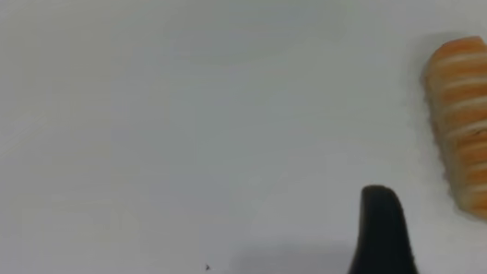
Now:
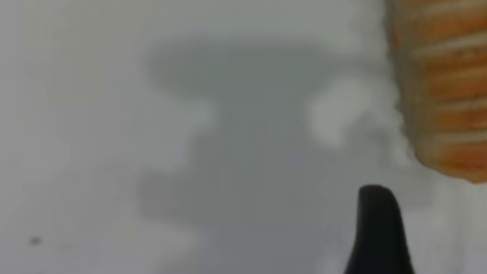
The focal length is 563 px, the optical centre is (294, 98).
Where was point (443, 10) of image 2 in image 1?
[463, 106]
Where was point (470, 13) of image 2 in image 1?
[482, 107]
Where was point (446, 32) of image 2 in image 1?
[467, 120]
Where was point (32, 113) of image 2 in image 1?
[204, 185]
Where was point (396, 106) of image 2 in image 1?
[443, 176]
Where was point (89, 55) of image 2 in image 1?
[238, 148]
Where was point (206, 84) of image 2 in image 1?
[311, 164]
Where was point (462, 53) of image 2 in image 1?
[479, 132]
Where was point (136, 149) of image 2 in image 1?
[268, 208]
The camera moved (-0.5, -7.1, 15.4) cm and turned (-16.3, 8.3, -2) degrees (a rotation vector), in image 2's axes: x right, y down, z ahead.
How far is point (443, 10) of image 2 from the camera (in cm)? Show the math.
Match in image 1: (463, 106)
Lens distortion: small
Without the rotation = (463, 106) rotated by (16.3, -8.3, 2) degrees = (384, -51)
Shift in y = -51 - 10 = -61 px
Pixels from centre = -51 - 98 = -149 px
Depth = (focal length * move down - pixels from centre * move ahead) / shift = (563 * (-7.1) - (-149) * 15.4) / (-61) = (-3997.3 - (-2294.6)) / (-61) = -1702.7 / (-61) = 27.9 cm
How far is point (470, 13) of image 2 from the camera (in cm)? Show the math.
Match in image 1: (482, 107)
Lens distortion: small
Without the rotation = (482, 107) rotated by (16.3, -8.3, 2) degrees = (402, -49)
Shift in x = 402 - 470 = -68 px
Pixels from centre = 402 - 294 = 108 px
Depth = (focal length * move right - pixels from centre * move ahead) / shift = (563 * (-0.5) - 108 * 15.4) / (-68) = (-281.5 - 1663.2) / (-68) = -1944.7 / (-68) = 28.6 cm
